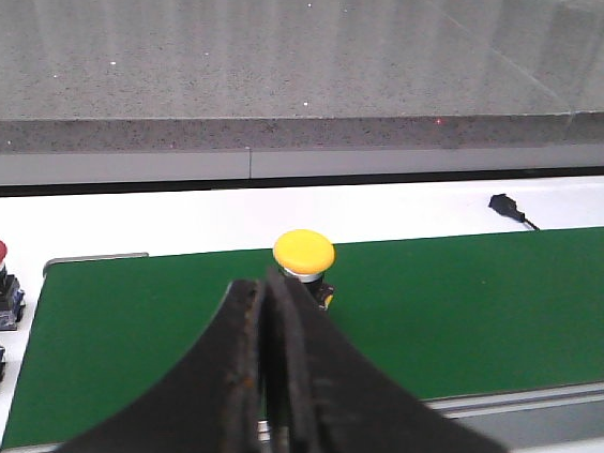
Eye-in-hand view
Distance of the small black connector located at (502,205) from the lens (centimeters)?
About 60.1cm.
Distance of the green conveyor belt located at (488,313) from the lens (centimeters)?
About 38.4cm.
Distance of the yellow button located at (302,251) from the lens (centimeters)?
About 31.7cm.
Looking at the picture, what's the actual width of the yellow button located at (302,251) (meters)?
About 0.037m.
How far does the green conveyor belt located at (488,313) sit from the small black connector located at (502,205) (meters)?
About 0.254m.
